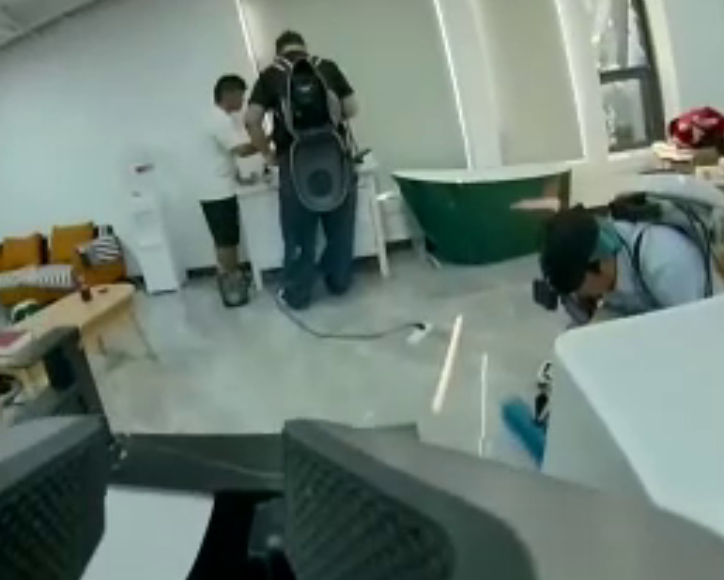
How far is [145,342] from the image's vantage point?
2.34 m

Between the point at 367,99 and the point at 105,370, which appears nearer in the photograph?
the point at 105,370

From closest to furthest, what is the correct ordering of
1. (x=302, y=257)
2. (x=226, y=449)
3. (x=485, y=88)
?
(x=226, y=449), (x=302, y=257), (x=485, y=88)

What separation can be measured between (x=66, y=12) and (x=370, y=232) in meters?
3.38

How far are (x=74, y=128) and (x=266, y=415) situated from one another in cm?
320.6

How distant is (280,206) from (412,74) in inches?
65.49

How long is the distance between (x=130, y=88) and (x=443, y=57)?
2.69m

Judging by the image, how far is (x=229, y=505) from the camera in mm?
439

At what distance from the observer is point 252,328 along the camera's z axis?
264.5cm

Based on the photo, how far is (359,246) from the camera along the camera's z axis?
323.2 centimetres

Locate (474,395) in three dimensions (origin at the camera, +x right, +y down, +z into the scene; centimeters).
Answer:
(47.0, 43.2, 185.7)

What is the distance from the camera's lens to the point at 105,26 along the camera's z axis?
277.0 centimetres

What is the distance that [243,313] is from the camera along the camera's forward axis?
284.3cm

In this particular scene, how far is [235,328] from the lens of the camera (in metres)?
2.65

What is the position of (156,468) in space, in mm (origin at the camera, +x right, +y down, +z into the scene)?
(-239, 236, 482)

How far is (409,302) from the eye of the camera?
276.3cm

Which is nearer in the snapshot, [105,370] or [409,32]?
[105,370]

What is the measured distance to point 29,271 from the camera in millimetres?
3119

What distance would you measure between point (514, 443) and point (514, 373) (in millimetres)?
446

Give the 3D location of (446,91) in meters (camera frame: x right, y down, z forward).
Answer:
(0.766, -1.574, 3.394)

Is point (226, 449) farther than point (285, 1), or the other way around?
point (285, 1)

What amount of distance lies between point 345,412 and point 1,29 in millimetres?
4127

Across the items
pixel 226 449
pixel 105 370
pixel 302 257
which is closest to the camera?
pixel 226 449
